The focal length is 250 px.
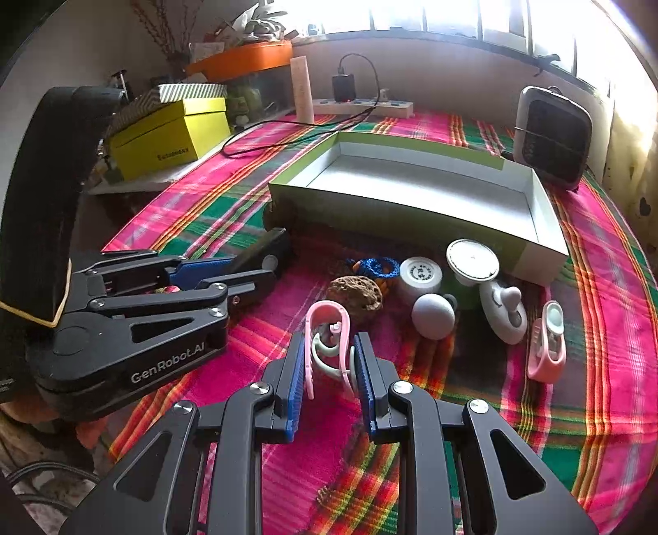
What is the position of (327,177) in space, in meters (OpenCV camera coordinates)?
(0.001, -0.109, 0.265)

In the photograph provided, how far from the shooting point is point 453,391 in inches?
4.39

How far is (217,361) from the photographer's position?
0.139 m

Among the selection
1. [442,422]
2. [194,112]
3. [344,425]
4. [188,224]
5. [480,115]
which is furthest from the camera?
[480,115]

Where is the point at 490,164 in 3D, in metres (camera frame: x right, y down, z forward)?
(0.180, -0.122, 0.217)

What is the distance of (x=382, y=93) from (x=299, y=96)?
190 mm

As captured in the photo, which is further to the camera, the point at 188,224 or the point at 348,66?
the point at 348,66

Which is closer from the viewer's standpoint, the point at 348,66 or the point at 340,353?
the point at 340,353

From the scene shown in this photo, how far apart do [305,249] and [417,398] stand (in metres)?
0.145

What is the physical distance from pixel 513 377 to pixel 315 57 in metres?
0.788

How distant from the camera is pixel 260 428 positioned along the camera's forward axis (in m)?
0.064

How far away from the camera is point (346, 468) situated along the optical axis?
0.094 meters

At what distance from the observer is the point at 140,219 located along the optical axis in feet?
0.940

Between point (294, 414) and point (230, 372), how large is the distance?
76 millimetres

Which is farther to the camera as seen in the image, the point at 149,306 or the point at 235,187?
the point at 235,187

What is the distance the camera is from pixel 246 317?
0.159 m

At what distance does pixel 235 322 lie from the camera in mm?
157

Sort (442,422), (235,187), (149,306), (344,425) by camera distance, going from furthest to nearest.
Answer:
(235,187)
(344,425)
(149,306)
(442,422)

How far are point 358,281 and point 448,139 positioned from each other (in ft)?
1.133

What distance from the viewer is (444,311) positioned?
4.72 inches

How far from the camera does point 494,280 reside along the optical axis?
13.0 cm

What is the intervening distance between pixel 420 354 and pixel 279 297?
0.096m

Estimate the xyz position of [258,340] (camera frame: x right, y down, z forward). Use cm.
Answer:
(-4.2, 4.0, 14.7)
